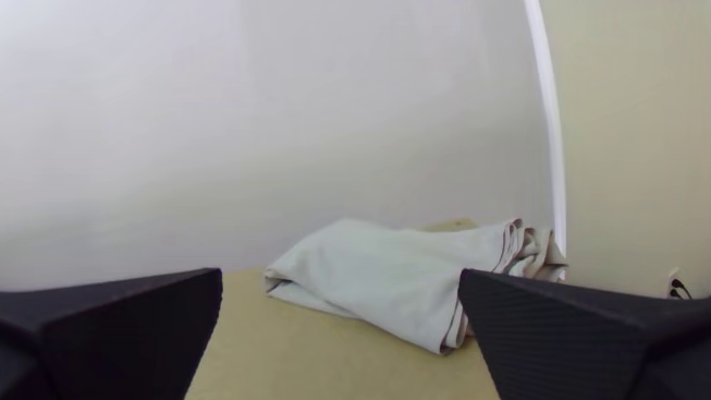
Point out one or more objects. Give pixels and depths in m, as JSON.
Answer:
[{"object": "folded pale grey cloth", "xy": [391, 273], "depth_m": 0.382}]

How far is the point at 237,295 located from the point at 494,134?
0.525m

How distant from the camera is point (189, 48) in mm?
548

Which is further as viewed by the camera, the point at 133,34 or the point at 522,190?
the point at 522,190

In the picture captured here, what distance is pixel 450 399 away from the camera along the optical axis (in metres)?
0.236

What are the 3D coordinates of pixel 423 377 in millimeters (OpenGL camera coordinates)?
(53, -139, -266)

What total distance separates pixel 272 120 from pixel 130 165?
0.272 metres

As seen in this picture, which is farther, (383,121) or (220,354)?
(383,121)

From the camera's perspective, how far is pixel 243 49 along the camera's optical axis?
56.4 centimetres

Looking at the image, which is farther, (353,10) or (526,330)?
(353,10)

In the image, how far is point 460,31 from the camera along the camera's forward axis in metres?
0.611

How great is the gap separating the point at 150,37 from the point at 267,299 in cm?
47.6

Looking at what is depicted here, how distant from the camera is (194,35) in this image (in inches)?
21.41

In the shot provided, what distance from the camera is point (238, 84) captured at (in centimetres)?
57.6

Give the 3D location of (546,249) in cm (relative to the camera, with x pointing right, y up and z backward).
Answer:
(19.5, -5.2, -34.7)

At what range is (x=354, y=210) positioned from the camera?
65.4 cm

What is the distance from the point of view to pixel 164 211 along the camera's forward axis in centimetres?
60.2

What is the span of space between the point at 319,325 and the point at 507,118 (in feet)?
1.712
